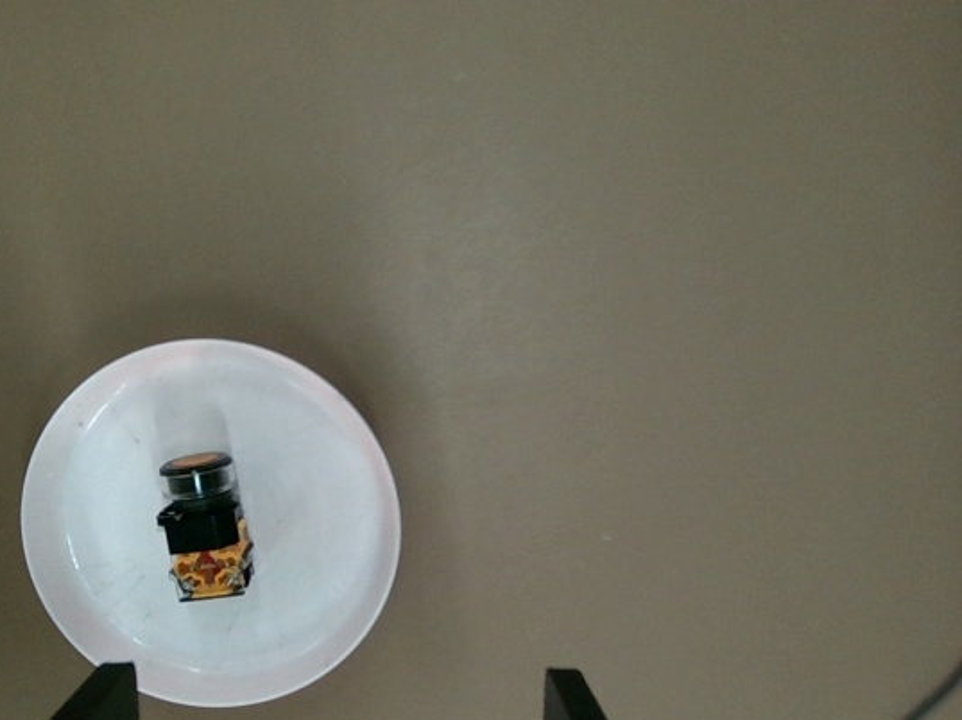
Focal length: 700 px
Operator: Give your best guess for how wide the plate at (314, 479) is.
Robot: Close to 19 cm.
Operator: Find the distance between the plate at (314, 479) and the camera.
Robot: It's 35 cm away.
